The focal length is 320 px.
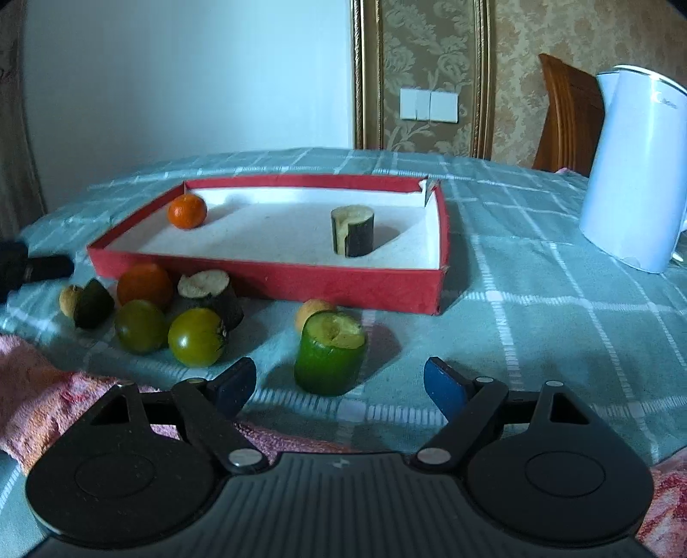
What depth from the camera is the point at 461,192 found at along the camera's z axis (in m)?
0.41

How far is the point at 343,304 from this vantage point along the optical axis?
212 mm

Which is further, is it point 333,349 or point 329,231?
point 329,231

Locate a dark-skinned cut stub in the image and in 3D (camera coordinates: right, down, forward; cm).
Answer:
(352, 231), at (1.0, -4.4, 25.3)

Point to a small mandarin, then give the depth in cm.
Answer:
[187, 210], 31.3 cm

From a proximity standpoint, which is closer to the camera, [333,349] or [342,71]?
[333,349]

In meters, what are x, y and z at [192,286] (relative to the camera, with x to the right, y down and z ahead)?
(-0.094, 0.000, 0.188)

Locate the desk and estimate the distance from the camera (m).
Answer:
[537,309], 0.206 m

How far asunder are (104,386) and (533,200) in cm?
53.0

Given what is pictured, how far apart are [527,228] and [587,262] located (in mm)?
85

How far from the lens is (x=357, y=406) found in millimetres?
152

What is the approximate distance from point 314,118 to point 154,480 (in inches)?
38.76

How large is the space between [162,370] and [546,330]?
252 millimetres

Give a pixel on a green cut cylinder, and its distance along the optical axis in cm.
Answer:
(329, 359), 14.7 cm

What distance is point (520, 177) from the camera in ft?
1.67

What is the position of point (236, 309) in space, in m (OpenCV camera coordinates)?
(-0.067, 0.015, 0.200)

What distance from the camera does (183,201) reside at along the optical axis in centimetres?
31.4

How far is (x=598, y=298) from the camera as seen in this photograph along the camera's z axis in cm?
21.2

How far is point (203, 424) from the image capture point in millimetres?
66

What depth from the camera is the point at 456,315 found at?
206 millimetres

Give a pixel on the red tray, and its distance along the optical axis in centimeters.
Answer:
(275, 281), 20.8 centimeters

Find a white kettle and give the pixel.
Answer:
[636,172]

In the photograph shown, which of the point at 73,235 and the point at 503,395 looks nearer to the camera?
the point at 503,395
